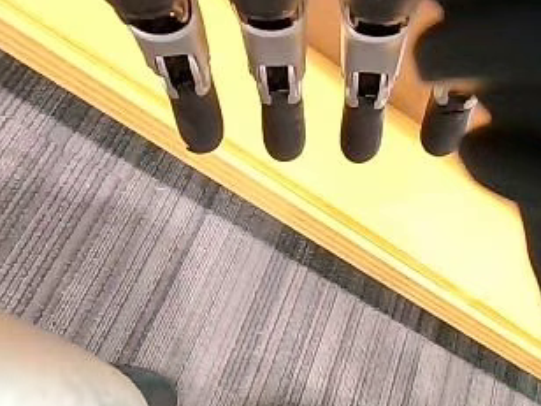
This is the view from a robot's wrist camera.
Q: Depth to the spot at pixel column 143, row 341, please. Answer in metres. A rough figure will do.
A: 0.55 metres
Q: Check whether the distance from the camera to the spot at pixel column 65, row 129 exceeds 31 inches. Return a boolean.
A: False
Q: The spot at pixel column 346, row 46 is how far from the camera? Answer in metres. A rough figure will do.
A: 0.15 metres
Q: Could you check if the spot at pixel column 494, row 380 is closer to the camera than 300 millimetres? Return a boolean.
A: False
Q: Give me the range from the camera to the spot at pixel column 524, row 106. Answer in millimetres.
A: 65 millimetres
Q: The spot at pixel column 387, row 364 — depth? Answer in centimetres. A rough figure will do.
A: 65 centimetres
